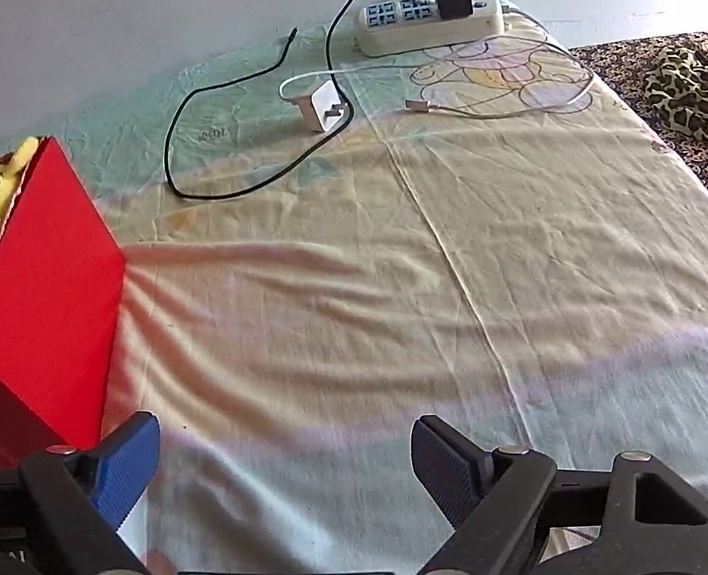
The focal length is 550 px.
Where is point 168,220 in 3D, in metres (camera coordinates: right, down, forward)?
(-0.154, -0.057, 0.449)

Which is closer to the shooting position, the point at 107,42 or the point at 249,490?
the point at 249,490

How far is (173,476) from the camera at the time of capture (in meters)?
0.283

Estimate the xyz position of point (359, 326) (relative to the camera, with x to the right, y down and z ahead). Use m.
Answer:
(0.003, 0.024, 0.338)

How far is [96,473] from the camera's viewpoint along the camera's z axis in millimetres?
88

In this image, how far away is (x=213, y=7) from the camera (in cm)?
65.3

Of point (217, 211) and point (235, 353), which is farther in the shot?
point (217, 211)

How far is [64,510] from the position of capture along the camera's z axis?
2.64 inches

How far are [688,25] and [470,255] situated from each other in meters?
0.787

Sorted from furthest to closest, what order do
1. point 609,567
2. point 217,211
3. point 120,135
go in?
point 120,135
point 217,211
point 609,567

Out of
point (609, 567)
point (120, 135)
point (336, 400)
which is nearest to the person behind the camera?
point (609, 567)

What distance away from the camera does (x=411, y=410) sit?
11.49 inches

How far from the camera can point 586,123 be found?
43.1 cm

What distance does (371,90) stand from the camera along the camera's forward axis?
53.7 centimetres

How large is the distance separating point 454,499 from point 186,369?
0.875ft

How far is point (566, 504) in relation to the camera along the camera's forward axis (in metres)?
0.087

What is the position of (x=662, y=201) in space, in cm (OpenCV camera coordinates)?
(22.4, -6.1, 35.5)

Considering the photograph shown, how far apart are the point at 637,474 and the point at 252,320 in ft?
0.987

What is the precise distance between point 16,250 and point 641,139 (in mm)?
456

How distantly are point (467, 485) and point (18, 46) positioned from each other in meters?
0.797

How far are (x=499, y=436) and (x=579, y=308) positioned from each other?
0.311 ft

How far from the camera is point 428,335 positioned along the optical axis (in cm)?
32.4

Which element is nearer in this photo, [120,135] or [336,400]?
[336,400]
